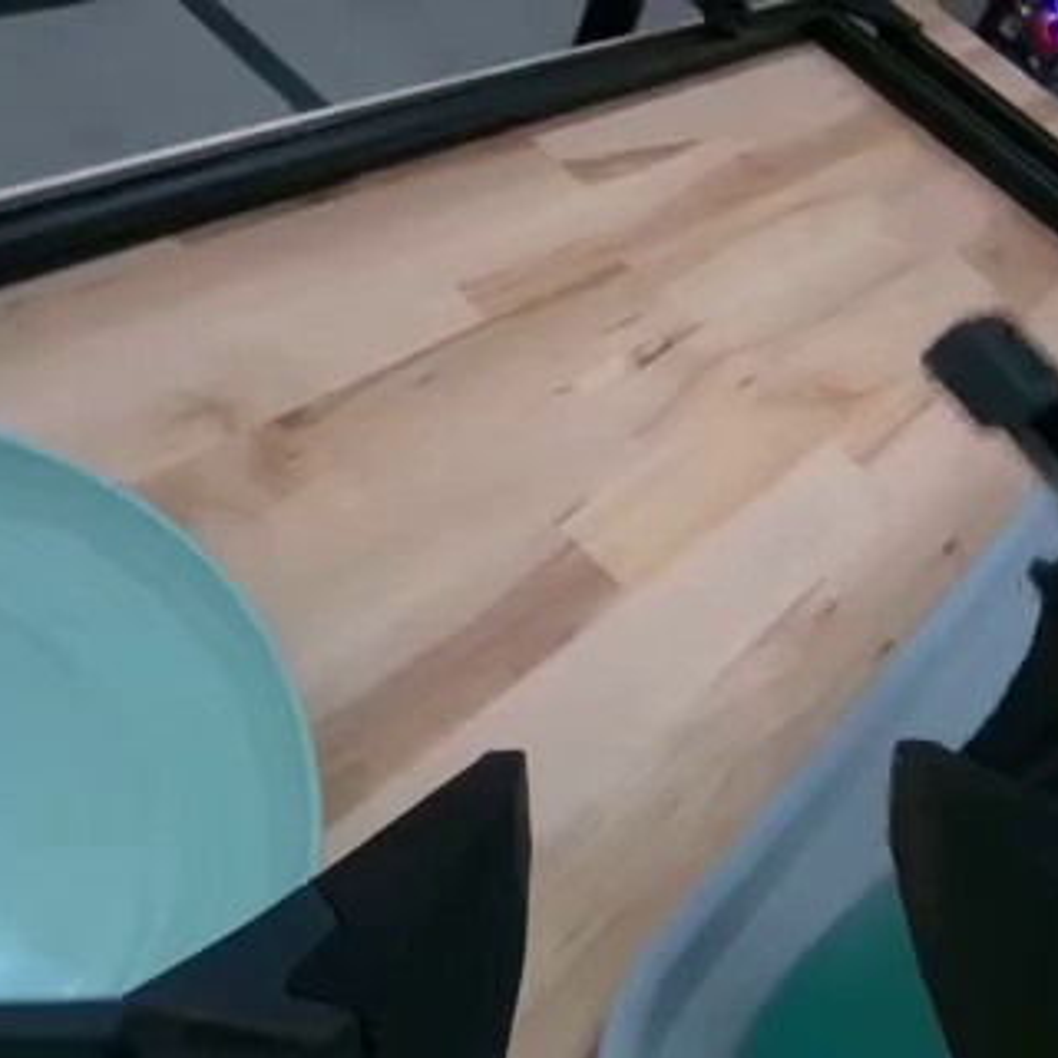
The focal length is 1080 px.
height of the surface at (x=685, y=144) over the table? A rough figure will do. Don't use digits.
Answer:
Zero centimetres.
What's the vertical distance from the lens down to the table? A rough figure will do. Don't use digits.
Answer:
Thirty centimetres.
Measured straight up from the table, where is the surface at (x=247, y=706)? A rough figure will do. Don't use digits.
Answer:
Two centimetres.
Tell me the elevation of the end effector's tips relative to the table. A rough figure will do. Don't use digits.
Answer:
Twenty-one centimetres.
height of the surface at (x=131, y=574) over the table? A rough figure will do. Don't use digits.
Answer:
Two centimetres.
